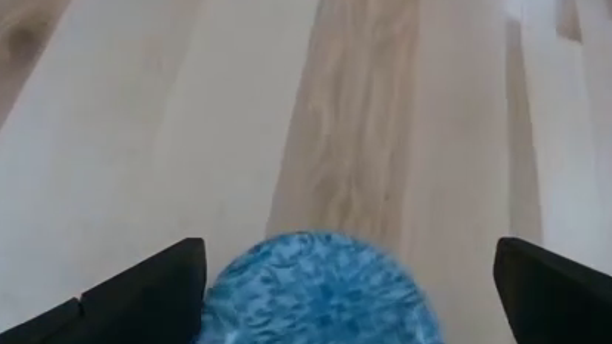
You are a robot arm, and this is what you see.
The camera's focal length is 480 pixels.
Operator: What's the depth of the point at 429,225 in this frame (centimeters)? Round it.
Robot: 17cm
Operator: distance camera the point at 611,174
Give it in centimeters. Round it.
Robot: 22cm
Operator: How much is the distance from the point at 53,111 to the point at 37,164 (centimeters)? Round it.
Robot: 2cm
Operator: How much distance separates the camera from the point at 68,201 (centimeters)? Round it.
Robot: 14cm
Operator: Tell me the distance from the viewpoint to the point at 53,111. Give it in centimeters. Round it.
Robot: 15cm
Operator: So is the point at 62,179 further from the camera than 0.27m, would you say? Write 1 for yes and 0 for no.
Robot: 0
